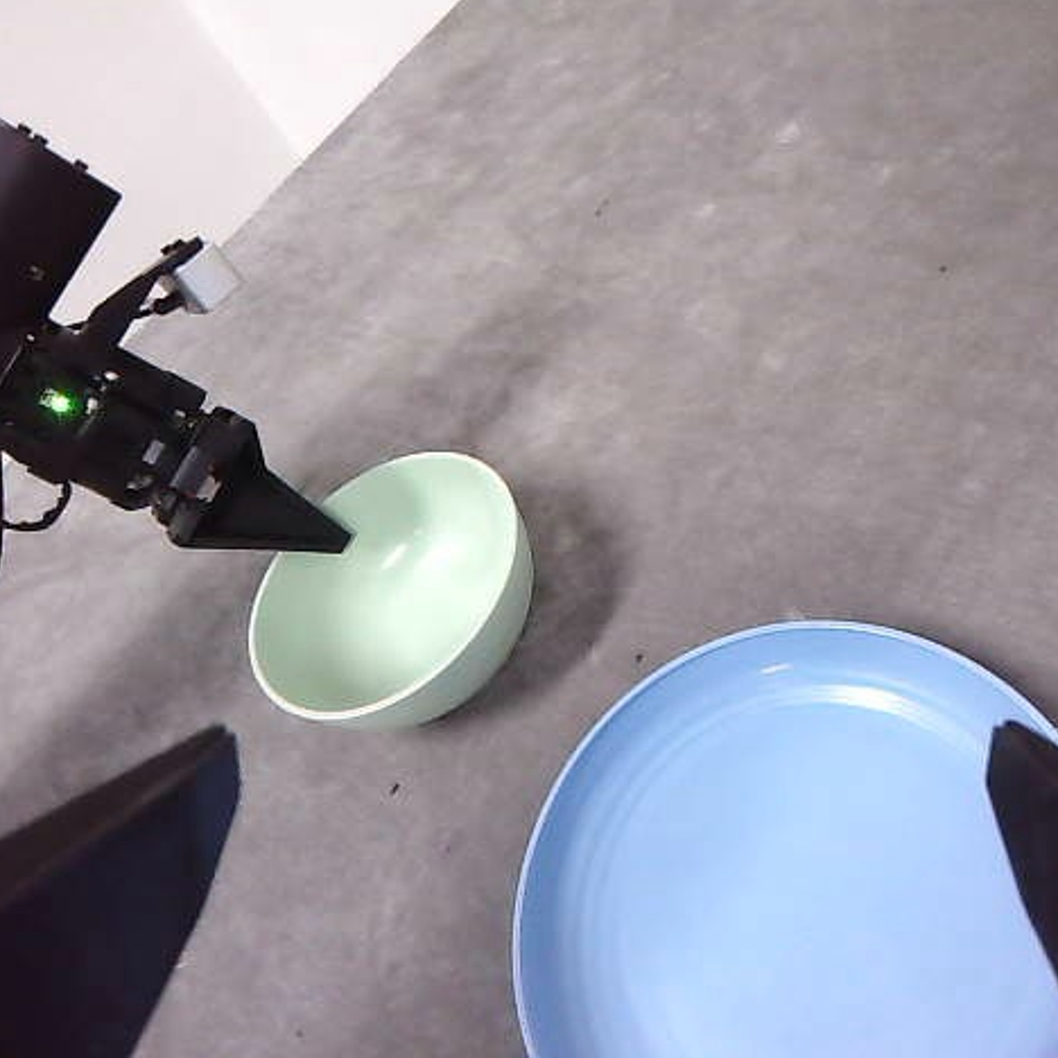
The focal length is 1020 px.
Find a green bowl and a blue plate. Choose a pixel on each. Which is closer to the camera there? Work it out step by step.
Green bowl: pixel (371, 638), depth: about 50.1 cm
Blue plate: pixel (767, 876), depth: about 35.7 cm
Compare the depths: 35.7 < 50.1
Answer: blue plate
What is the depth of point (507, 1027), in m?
0.368
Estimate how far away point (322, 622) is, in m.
0.500
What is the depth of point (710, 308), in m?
0.551
